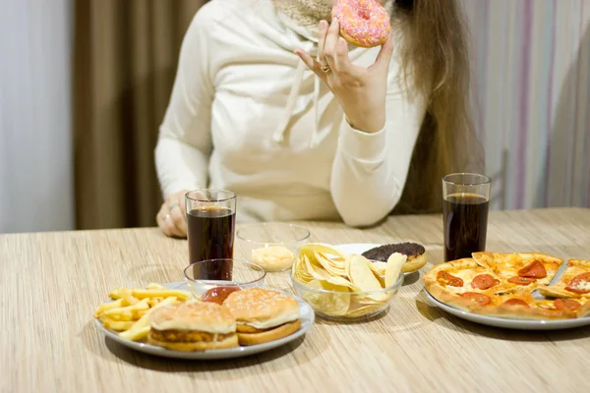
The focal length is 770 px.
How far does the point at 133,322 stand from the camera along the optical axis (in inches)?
43.6

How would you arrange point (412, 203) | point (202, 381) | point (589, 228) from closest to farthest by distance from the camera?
point (202, 381) < point (589, 228) < point (412, 203)

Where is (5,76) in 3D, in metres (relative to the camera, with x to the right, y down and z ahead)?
(-0.90, -0.37, 2.39)

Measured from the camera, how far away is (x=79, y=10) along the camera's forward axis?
2.36 metres

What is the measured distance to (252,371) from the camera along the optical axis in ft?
3.47

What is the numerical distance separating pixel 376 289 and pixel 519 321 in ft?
0.72

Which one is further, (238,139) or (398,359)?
(238,139)

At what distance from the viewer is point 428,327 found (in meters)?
1.21

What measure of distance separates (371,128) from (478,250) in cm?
40

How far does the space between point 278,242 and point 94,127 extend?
112 centimetres

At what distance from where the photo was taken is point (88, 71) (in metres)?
2.40

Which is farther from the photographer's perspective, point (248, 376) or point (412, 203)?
point (412, 203)

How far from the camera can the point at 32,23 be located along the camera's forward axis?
7.75 ft

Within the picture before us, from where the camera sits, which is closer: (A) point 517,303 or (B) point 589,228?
(A) point 517,303

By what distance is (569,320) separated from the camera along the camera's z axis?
114 cm

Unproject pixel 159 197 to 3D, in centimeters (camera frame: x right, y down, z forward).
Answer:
(-45, 0, 256)

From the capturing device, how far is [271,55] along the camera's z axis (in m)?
1.93

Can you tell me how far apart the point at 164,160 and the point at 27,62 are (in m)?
0.66

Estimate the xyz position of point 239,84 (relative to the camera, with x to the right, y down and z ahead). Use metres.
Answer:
(-0.14, -0.29, 1.96)

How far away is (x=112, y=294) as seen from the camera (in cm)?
120

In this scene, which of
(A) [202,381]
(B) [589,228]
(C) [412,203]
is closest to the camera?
(A) [202,381]

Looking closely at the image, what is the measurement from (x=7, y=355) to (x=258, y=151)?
3.14 feet

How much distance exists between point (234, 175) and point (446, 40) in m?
0.64
